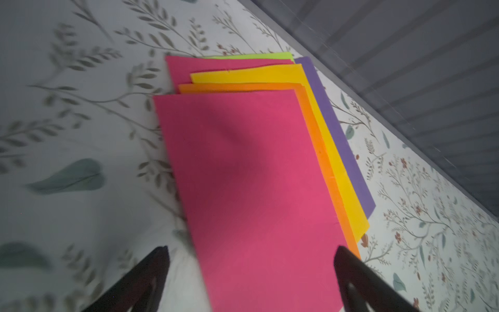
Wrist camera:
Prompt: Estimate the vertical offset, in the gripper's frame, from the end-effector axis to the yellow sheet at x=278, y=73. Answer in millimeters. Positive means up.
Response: 77

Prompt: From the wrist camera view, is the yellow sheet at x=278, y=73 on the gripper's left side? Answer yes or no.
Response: no

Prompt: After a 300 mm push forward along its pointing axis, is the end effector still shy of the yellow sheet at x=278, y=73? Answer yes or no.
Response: no

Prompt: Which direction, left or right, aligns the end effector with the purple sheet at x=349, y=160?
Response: right

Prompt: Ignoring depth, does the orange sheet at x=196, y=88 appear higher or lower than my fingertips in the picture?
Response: higher

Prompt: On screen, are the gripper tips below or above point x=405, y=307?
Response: above

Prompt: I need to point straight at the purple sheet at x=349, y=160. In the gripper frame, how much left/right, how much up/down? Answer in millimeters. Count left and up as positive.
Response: (-131, -21)

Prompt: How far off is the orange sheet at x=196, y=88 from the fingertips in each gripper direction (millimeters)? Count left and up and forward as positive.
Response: (44, 69, 93)

